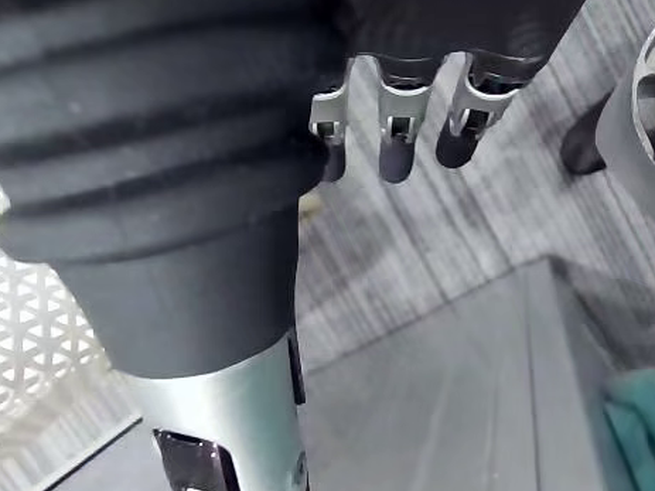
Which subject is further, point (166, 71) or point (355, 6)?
point (355, 6)

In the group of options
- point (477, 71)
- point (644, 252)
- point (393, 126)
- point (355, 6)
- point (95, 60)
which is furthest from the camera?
point (644, 252)

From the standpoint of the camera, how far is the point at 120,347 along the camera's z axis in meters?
0.062

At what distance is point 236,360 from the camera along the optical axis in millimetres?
65

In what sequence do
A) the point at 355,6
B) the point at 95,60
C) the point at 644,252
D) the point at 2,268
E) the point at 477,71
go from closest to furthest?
the point at 95,60
the point at 355,6
the point at 477,71
the point at 2,268
the point at 644,252

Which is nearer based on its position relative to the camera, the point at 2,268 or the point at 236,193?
the point at 236,193

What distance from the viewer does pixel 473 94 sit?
136 mm

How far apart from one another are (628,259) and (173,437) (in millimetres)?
657

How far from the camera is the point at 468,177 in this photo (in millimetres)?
606

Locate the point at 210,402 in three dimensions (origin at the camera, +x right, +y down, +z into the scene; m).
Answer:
(-0.018, 0.024, 0.064)

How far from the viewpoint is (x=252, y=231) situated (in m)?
0.062

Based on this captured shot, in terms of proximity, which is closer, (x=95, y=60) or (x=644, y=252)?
(x=95, y=60)

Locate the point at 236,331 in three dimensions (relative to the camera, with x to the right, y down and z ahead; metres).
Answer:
(-0.014, 0.013, 0.064)

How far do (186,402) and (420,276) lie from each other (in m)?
0.609

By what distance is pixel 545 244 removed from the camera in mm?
594

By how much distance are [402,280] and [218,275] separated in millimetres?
614

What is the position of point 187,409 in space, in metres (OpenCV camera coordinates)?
(-0.022, 0.025, 0.064)

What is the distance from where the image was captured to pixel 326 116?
0.148 m

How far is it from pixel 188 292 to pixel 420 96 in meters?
0.115

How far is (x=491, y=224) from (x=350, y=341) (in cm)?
28.8

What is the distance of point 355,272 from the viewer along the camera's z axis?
677mm

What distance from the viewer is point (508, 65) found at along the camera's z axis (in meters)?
0.110

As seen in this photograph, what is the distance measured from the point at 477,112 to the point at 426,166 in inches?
19.01
